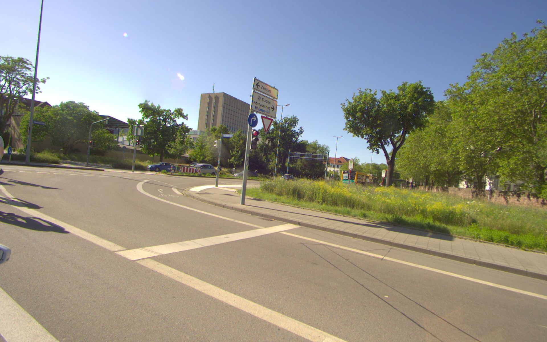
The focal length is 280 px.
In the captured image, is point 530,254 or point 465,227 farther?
point 465,227

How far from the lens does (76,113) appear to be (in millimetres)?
38913

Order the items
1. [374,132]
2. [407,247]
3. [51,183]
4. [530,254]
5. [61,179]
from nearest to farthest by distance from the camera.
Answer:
1. [407,247]
2. [530,254]
3. [51,183]
4. [61,179]
5. [374,132]

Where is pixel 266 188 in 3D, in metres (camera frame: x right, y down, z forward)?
(-0.49, 0.58, 16.49)

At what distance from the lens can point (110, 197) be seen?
10514 millimetres

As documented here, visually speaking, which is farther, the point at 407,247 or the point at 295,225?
the point at 295,225

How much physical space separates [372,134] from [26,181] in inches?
928

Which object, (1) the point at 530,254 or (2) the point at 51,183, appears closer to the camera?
(1) the point at 530,254

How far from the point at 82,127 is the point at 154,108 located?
14.7 meters

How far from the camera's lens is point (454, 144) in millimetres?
34940

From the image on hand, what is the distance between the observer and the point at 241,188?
787 inches

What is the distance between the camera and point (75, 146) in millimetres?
50281

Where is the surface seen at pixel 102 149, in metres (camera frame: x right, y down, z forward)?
(-29.59, -4.83, 48.37)

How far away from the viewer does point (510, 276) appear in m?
6.38

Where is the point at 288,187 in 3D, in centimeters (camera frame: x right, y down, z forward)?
(76, 44, 1535)

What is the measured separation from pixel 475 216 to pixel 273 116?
30.6ft

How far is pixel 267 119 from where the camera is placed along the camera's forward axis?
12.6 metres

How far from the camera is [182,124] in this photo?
5501 centimetres

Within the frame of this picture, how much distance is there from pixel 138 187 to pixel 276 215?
851cm

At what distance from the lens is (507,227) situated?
1043cm

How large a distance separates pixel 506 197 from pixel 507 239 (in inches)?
1249

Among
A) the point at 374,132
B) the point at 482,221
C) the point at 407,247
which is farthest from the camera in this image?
the point at 374,132

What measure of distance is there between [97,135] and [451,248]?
146 ft
